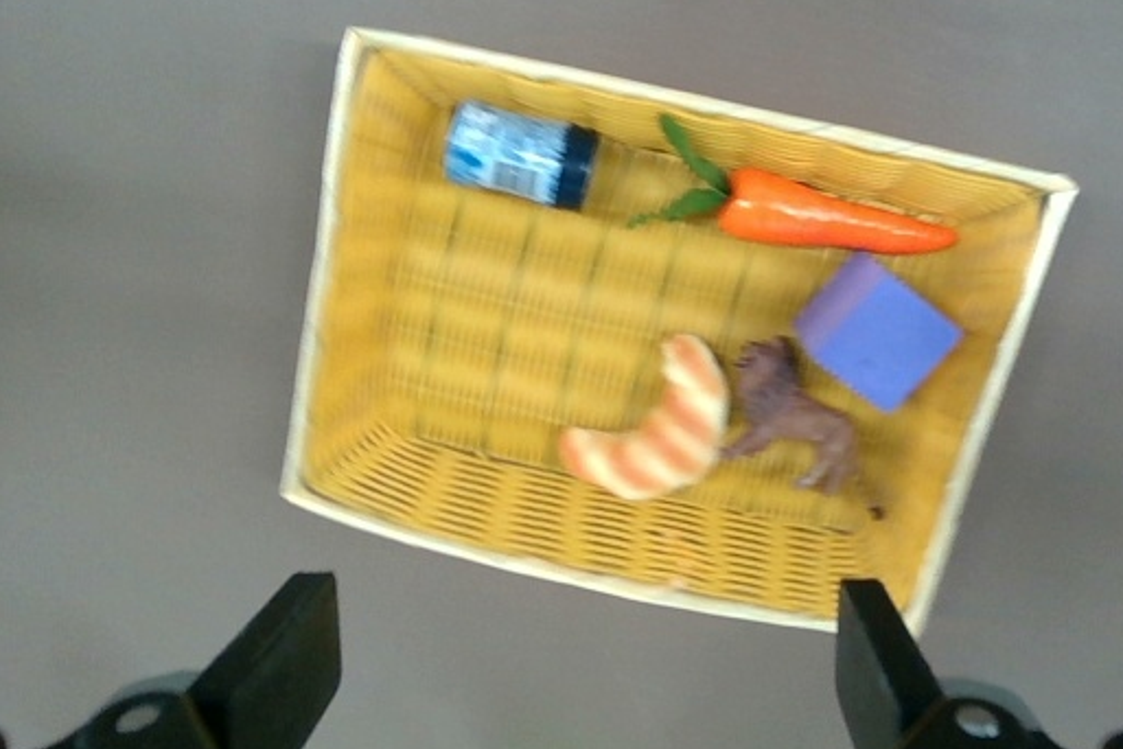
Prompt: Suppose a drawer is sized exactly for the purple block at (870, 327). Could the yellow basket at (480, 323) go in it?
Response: no

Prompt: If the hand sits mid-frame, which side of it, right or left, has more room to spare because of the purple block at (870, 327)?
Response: left

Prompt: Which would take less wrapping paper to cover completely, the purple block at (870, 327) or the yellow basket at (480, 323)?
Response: the purple block

